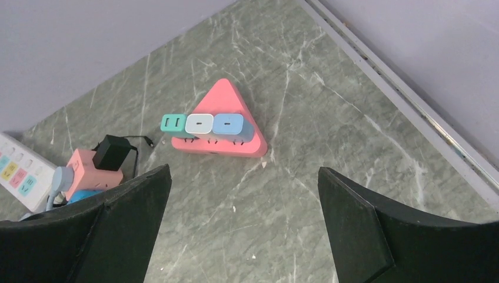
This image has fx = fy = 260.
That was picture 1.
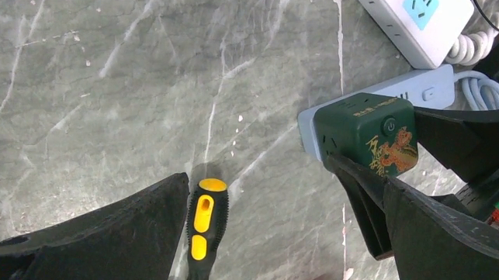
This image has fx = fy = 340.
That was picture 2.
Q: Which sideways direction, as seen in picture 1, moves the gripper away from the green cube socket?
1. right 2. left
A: 1
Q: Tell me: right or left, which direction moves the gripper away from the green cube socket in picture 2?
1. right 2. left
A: 2
